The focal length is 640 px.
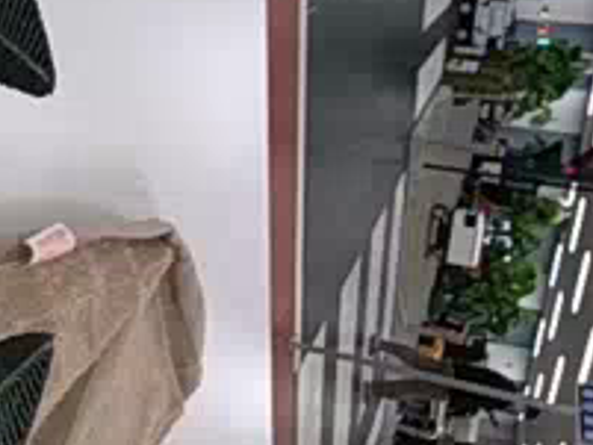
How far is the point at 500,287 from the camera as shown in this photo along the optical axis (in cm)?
1080.1

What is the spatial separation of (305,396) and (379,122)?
2.17 m

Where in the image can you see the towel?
[122, 405]

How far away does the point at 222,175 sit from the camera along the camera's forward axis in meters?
0.47

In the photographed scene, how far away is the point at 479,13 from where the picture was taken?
28.760 feet

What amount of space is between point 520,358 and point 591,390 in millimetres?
10162

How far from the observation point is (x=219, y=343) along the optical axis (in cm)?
51.7

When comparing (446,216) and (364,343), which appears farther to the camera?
(446,216)

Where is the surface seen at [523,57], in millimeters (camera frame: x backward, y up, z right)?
(-8879, 2307, 3164)

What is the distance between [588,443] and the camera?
2973 millimetres

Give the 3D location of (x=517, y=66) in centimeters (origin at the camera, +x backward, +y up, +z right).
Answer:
(-884.3, 217.4, 306.8)

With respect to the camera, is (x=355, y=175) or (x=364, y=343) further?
(x=364, y=343)

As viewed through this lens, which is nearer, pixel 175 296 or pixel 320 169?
pixel 175 296

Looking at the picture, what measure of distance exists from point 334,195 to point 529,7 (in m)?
10.89

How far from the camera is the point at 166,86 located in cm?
37.5

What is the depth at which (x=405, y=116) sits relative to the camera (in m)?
6.18

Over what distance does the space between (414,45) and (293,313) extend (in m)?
3.36

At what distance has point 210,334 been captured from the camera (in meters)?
0.50
